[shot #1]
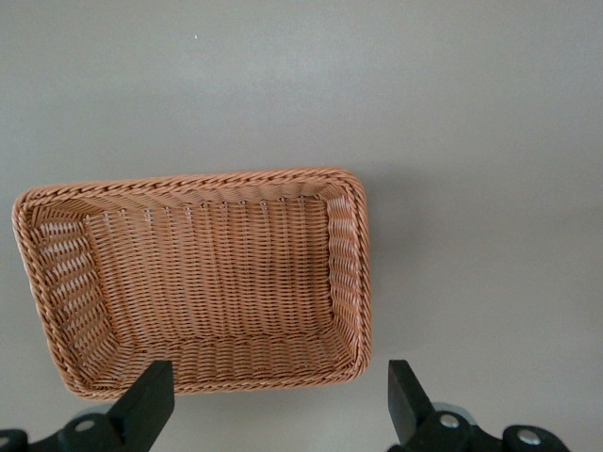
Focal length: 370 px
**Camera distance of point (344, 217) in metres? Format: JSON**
{"result_m": 0.380}

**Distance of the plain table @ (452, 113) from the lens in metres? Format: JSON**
{"result_m": 0.394}

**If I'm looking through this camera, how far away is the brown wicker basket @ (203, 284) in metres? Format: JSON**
{"result_m": 0.429}

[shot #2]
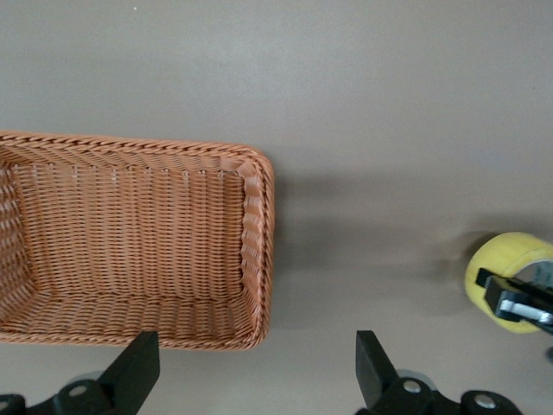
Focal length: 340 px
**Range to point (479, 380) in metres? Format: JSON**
{"result_m": 0.492}

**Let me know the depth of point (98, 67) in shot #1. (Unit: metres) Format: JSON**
{"result_m": 0.370}

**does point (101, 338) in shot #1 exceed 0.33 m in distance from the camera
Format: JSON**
{"result": true}

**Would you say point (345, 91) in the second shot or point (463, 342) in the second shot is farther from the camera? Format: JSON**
{"result": "point (463, 342) in the second shot"}

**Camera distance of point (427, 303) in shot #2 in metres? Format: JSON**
{"result_m": 0.455}

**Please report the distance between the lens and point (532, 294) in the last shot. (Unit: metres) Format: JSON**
{"result_m": 0.333}

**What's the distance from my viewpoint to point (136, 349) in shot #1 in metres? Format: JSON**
{"result_m": 0.443}

